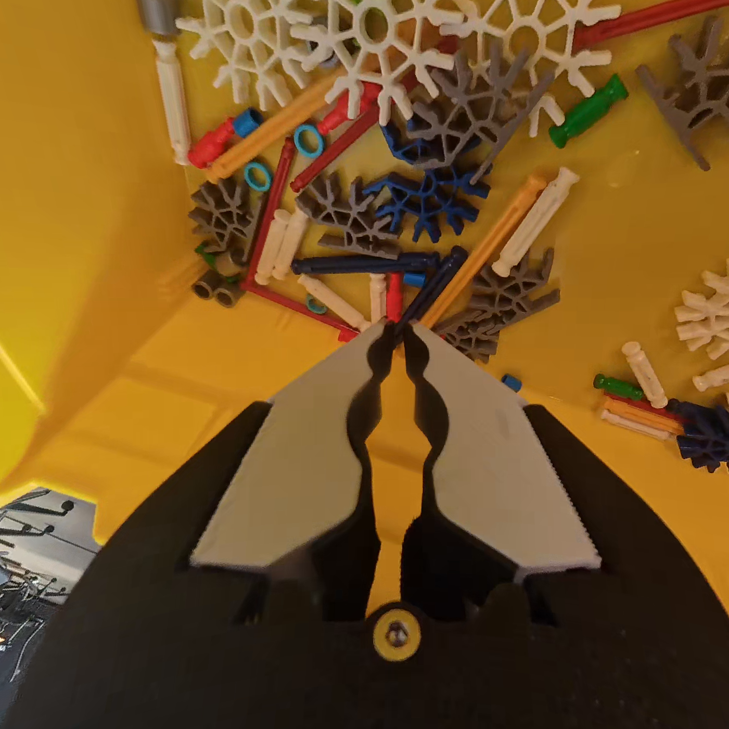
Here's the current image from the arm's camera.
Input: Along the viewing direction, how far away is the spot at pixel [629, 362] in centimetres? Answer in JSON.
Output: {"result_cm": 15}
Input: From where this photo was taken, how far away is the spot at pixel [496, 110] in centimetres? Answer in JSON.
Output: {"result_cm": 10}
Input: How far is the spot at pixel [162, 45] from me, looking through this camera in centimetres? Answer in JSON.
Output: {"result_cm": 12}
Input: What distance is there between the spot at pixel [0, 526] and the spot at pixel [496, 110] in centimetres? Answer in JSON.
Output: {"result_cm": 423}
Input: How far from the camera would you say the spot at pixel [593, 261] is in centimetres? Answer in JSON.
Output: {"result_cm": 13}
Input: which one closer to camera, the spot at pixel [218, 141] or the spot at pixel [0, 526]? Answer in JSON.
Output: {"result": "spot at pixel [218, 141]"}
